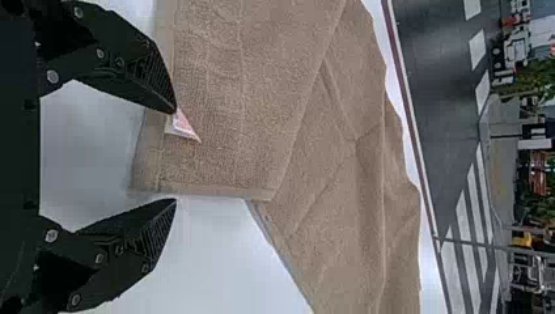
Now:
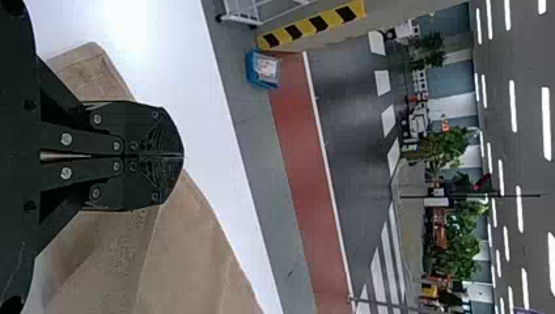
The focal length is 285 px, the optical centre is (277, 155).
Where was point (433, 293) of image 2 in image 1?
[527, 242]
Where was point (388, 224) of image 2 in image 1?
[474, 167]
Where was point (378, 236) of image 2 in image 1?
[464, 179]
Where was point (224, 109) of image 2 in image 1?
out of view
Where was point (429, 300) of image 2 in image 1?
[522, 248]
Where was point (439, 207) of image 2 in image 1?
[538, 150]
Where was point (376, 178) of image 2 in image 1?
[462, 117]
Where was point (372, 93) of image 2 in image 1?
[459, 17]
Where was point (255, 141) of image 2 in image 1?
hidden
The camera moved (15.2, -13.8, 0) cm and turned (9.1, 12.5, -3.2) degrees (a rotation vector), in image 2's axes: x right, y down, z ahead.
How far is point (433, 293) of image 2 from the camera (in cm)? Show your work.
Same point in image 1: (527, 242)
Lens distortion: small
Without the rotation = (527, 242) rotated by (-9.1, -12.5, 3.2) degrees = (439, 289)
Shift in x = 439 - 433 = 6 px, too small to triangulate
Estimated depth ≈ 740.7 cm
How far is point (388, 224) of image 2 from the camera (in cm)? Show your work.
Same point in image 1: (474, 167)
Lens distortion: small
Without the rotation = (474, 167) rotated by (-9.1, -12.5, 3.2) degrees = (394, 218)
Shift in x = 394 - 388 = 6 px, too small to triangulate
Estimated depth ≈ 555.0 cm
